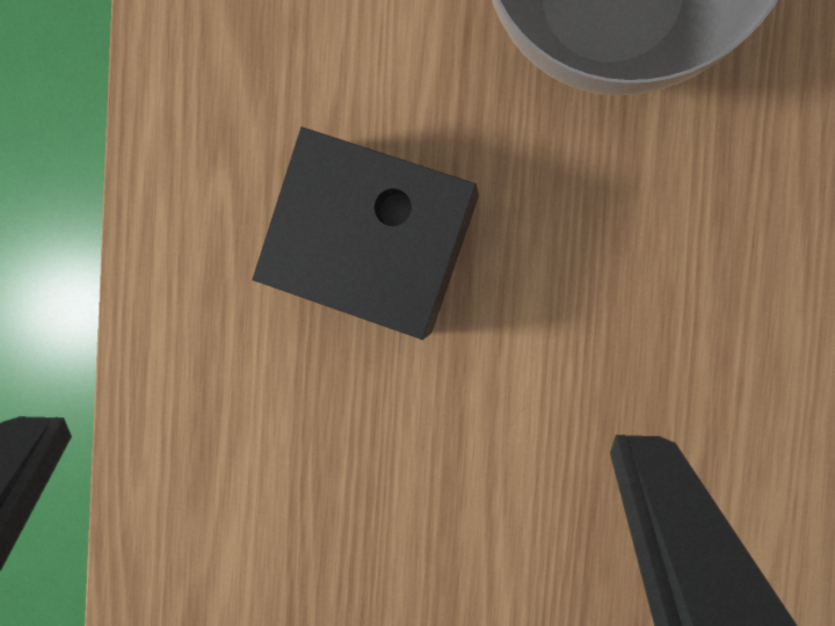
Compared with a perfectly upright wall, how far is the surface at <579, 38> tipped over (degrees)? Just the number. 90
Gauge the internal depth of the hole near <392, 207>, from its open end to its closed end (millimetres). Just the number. 16
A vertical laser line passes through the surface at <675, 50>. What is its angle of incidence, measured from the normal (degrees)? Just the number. 47
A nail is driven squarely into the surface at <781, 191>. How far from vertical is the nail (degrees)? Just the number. 0
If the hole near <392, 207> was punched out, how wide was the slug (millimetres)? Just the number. 15
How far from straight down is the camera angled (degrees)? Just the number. 7
